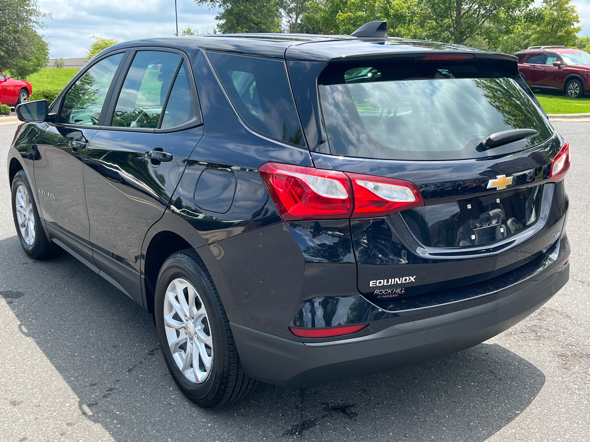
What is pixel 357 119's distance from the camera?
227 centimetres

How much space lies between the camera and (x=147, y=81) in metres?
3.30

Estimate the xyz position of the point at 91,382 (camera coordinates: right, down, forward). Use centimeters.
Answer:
(-110, 88, 305)

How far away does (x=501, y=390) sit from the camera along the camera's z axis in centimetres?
295

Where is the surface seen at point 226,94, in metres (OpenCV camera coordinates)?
(-0.32, -0.60, 2.67)

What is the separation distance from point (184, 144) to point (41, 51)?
3426cm

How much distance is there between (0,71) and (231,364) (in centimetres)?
3187

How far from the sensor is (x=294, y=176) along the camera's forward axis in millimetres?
2182

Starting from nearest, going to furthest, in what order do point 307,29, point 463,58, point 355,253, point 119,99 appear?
point 355,253 → point 463,58 → point 119,99 → point 307,29

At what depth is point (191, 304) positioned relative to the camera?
277 centimetres

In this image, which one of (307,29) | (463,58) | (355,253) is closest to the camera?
(355,253)

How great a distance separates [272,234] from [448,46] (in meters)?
1.45

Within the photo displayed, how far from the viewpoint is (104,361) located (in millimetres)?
3279

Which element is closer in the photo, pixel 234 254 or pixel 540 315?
pixel 234 254

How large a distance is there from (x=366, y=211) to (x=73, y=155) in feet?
7.97

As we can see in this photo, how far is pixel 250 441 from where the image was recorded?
8.40ft

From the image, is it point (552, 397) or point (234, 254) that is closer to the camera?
point (234, 254)

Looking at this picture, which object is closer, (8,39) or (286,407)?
(286,407)

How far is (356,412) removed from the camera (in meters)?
2.77

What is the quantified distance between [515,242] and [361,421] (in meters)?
1.11

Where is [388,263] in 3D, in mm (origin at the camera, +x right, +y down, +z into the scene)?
(365, 165, 2193)

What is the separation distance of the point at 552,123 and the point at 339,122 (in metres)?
14.6

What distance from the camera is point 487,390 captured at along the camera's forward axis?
9.70 ft
